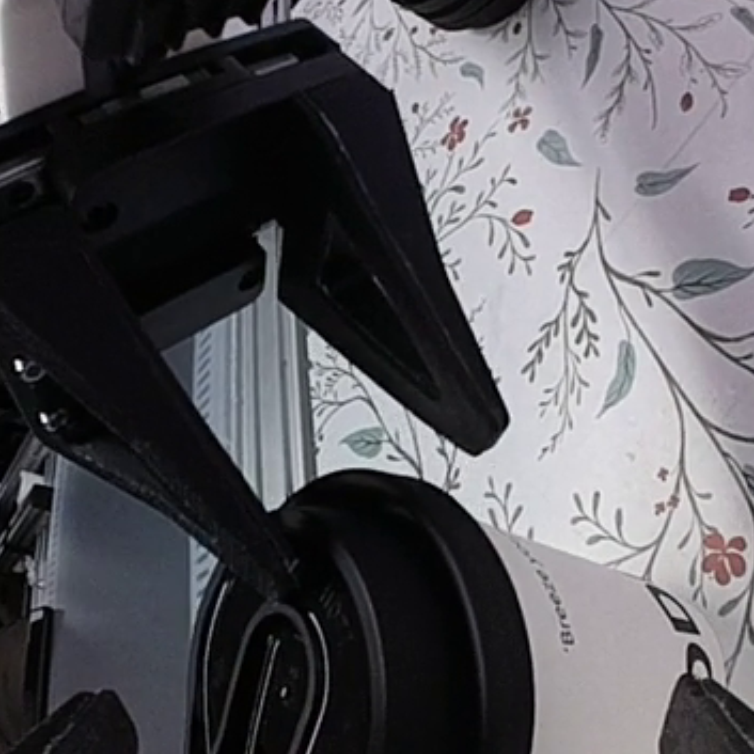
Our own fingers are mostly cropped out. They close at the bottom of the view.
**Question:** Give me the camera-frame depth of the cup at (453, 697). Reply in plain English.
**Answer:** The range from the camera to the cup at (453, 697) is 10.3 cm.

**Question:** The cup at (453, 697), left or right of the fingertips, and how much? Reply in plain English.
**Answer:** For the fingers to line up with the cup at (453, 697), the hand should shift 0.9 cm right.

